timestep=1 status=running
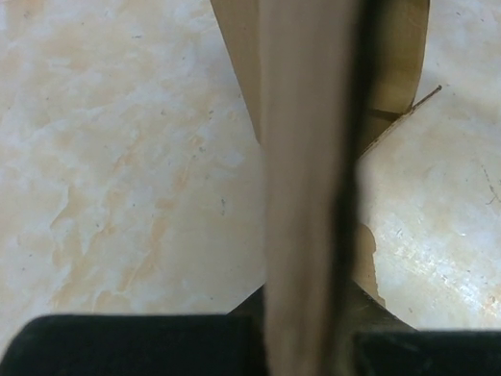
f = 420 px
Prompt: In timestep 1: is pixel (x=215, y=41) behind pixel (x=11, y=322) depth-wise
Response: Yep.

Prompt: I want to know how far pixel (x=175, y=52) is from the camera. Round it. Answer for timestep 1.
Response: About 0.31 metres.

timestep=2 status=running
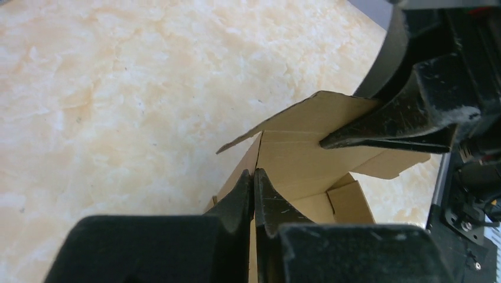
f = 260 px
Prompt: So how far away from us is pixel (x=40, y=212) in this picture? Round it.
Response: About 0.23 metres.

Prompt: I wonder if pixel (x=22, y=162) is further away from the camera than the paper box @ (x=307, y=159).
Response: Yep.

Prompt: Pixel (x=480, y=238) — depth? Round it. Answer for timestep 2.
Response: About 0.38 metres.

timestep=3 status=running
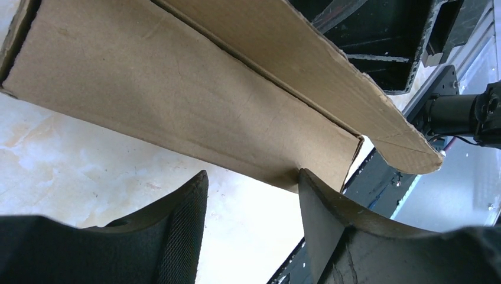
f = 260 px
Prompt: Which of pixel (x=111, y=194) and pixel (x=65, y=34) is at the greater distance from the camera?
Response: Pixel (x=111, y=194).

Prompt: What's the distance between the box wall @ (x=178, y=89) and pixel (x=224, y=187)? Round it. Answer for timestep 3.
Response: About 0.14 metres.

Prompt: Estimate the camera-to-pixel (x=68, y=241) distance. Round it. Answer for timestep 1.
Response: About 0.26 metres.

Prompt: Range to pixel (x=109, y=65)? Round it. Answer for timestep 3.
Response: About 0.09 metres.

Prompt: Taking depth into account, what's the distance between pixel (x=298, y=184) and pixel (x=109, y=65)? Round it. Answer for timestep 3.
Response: About 0.11 metres.

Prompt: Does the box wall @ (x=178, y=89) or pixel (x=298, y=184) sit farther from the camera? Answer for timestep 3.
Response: Pixel (x=298, y=184).

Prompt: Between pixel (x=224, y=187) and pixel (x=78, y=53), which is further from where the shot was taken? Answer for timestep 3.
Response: Pixel (x=224, y=187).

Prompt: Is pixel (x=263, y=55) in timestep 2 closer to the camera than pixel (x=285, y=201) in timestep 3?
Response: Nope.

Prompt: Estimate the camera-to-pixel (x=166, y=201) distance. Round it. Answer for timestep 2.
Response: About 0.27 metres.

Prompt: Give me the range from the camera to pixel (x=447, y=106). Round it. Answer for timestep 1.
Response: About 0.27 metres.

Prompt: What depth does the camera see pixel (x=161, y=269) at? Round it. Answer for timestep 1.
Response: About 0.25 metres.

